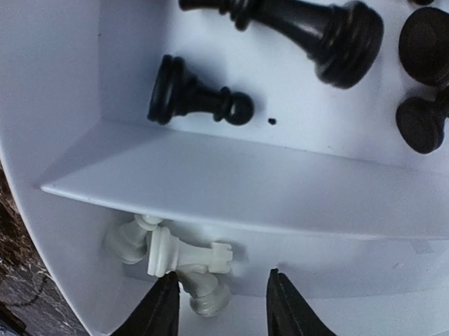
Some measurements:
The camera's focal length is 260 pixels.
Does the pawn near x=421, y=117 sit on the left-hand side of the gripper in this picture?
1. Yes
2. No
2
